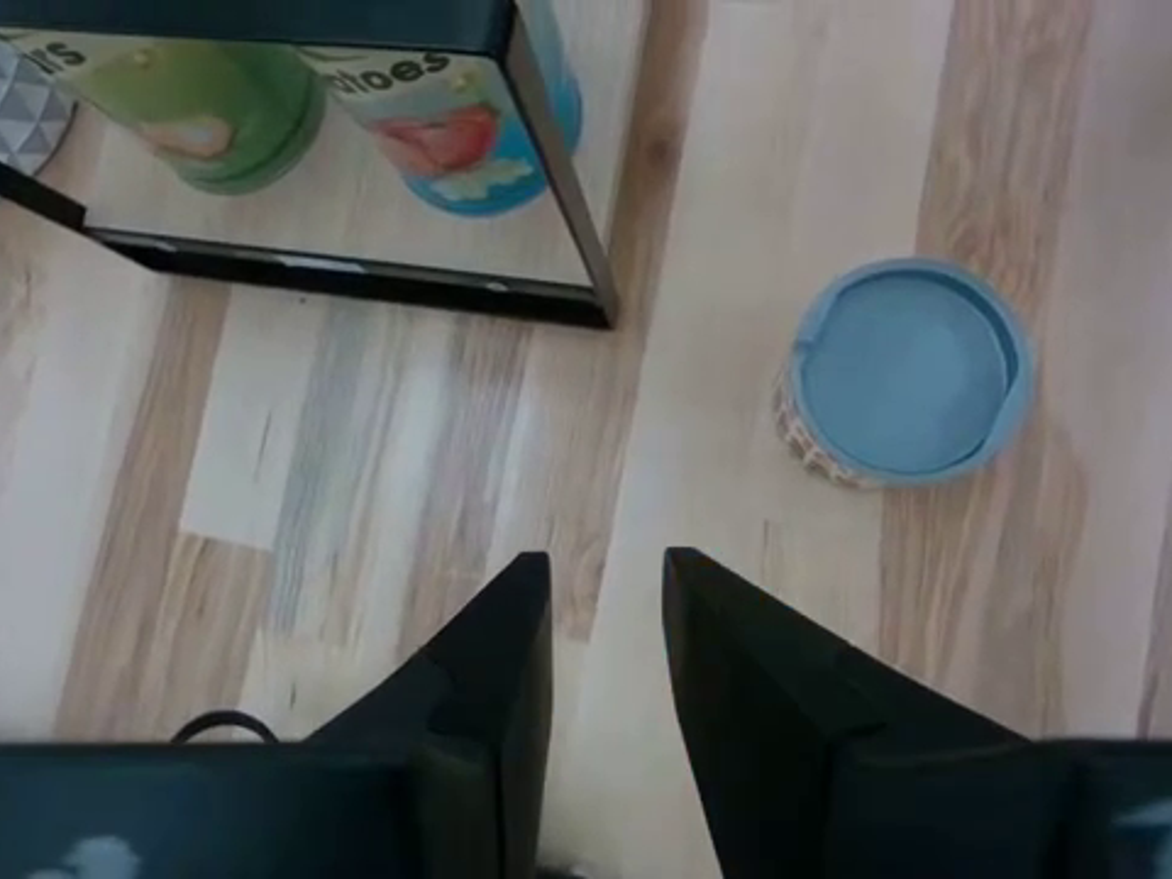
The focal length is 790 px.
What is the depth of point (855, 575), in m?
0.275
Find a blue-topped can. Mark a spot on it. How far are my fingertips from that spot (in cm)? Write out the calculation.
Where the fingertips would meet: pixel (606, 586), depth ≈ 11.0 cm
Blue-topped can: pixel (907, 382), depth ≈ 23.0 cm
Forward = object depth − fingertip depth = 23.0 − 11.0 = 12.0 cm
Right of the fingertips ≈ 9.9 cm
Down from the fingertips ≈ -3.8 cm
Distance = √(forward² + right² + down²) = √(12.0² + 9.9² + (-3.8)²) = 16.0 cm
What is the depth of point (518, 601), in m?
0.087
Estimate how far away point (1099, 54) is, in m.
0.277
